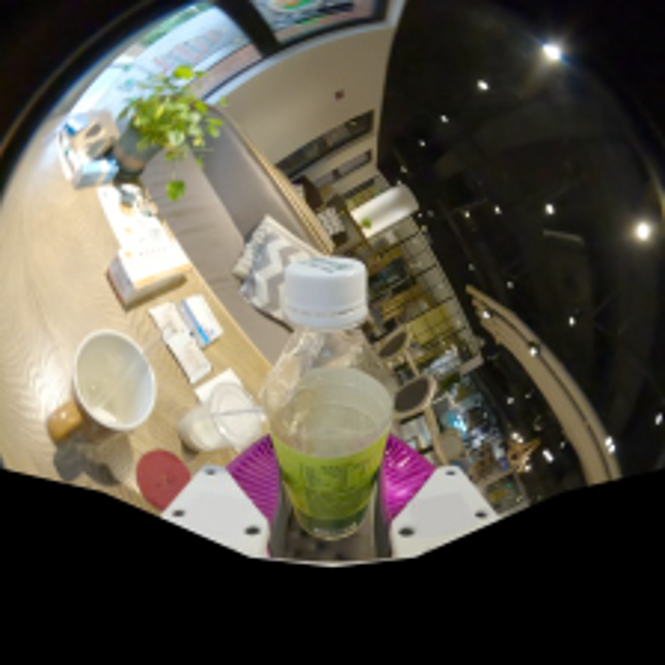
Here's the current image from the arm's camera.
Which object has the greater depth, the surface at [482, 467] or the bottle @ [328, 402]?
surface at [482, 467]
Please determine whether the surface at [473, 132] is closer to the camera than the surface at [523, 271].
yep
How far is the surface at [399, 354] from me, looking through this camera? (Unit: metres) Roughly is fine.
2.8
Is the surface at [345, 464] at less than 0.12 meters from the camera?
yep
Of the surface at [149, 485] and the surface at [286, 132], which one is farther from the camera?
surface at [286, 132]
